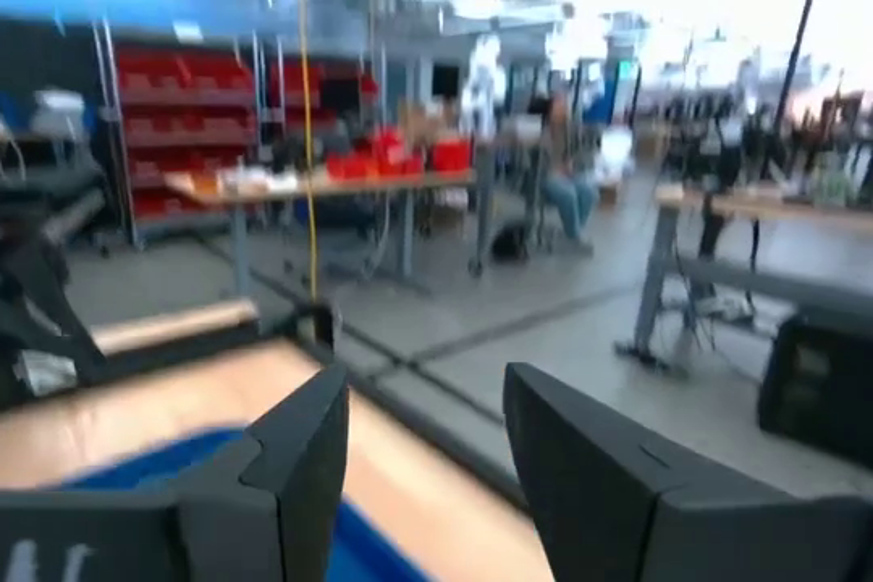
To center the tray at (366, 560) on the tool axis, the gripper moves 18 mm left and 278 mm down.
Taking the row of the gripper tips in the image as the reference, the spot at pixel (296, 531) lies below it.
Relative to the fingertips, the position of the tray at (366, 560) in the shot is lower.
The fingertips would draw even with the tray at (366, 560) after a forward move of 207 mm.
